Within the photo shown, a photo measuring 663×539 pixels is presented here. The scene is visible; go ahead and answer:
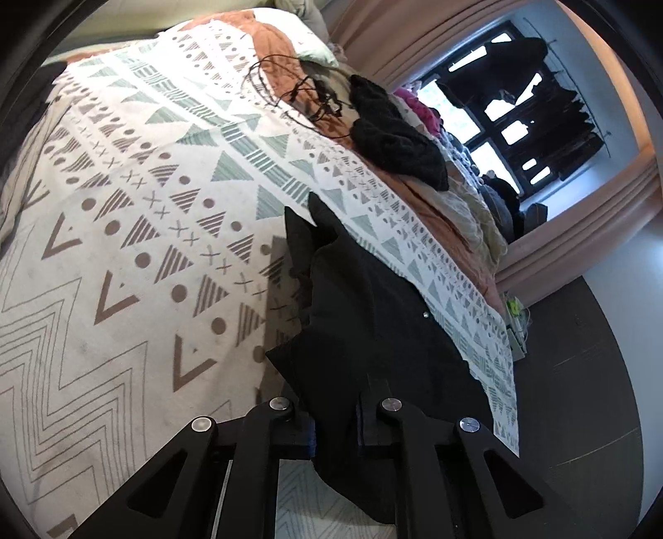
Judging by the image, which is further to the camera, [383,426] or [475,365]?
[475,365]

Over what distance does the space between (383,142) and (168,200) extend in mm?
664

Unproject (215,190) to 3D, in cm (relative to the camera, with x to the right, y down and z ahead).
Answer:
(-15.0, -12.5, 28.5)

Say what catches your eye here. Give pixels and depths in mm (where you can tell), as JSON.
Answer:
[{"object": "dark floor", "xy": [580, 394]}, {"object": "patterned bedspread", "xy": [124, 257], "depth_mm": 166}, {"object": "black garment", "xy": [373, 332]}]

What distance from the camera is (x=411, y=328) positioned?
38.5cm

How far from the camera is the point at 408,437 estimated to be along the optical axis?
6.2cm

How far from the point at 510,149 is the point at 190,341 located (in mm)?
2503

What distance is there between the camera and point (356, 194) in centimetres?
57.0

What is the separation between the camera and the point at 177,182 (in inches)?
9.53

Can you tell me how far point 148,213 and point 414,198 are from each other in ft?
2.56

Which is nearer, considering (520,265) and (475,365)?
(475,365)

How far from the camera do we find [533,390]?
4.155ft

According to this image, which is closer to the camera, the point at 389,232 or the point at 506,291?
the point at 389,232

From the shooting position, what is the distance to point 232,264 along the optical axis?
255 mm

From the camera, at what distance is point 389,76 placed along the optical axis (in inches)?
39.92

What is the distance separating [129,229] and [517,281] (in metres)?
1.97

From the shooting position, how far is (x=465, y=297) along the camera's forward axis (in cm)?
73.7

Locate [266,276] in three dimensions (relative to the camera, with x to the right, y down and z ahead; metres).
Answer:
(-0.075, -0.014, 0.281)
